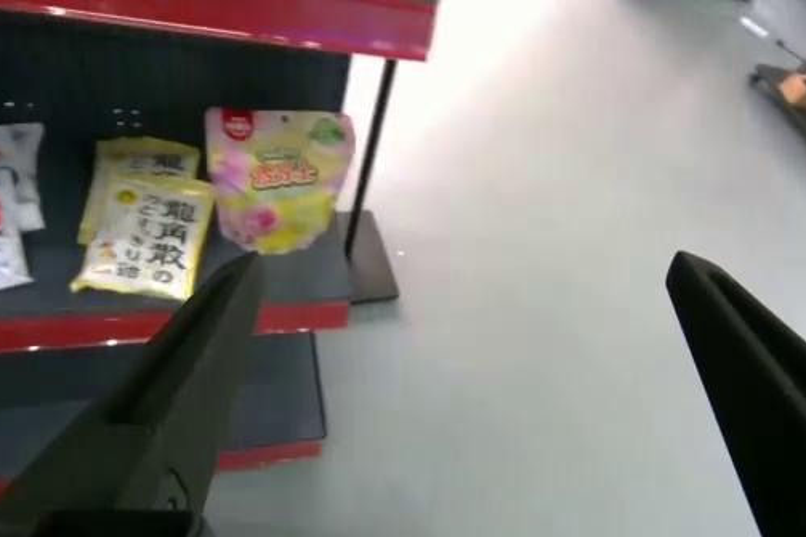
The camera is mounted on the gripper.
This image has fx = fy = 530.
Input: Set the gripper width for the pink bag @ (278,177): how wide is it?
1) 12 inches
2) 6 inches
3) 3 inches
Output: 2
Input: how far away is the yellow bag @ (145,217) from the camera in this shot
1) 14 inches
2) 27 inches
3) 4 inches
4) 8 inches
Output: 2
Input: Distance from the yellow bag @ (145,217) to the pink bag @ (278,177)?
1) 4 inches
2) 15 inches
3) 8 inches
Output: 3
